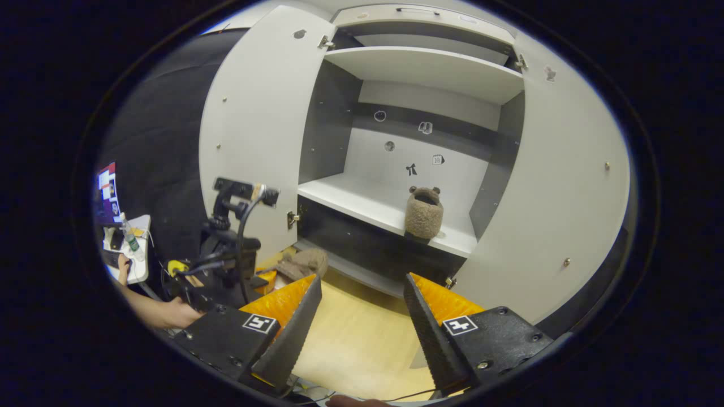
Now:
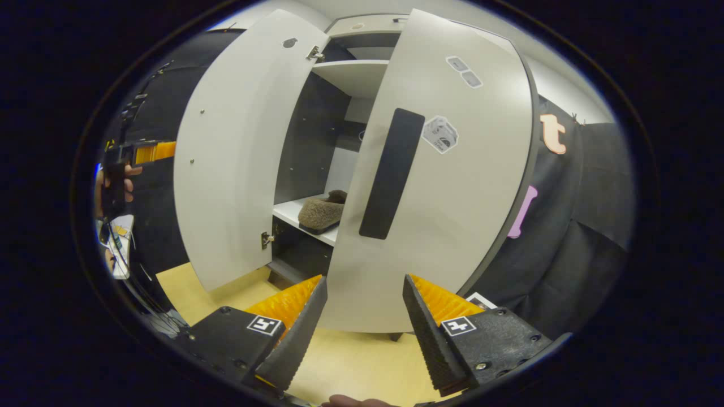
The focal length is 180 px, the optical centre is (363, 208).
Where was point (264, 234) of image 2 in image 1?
[290, 214]
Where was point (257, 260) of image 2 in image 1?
[283, 241]
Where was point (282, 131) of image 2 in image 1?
[302, 115]
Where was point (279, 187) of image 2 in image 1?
[303, 168]
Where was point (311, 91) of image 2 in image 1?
[326, 77]
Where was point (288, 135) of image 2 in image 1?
[308, 119]
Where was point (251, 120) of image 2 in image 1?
[273, 105]
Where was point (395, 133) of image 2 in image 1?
moved
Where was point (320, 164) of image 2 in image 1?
[339, 145]
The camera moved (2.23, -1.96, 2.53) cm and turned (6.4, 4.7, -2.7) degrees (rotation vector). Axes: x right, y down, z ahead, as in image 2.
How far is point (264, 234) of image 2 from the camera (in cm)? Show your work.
In image 1: (290, 214)
Lens distortion: too large to triangulate
Depth: about 42.8 cm
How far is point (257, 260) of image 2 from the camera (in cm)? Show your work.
In image 1: (283, 241)
Lens distortion: too large to triangulate
Depth: about 42.6 cm
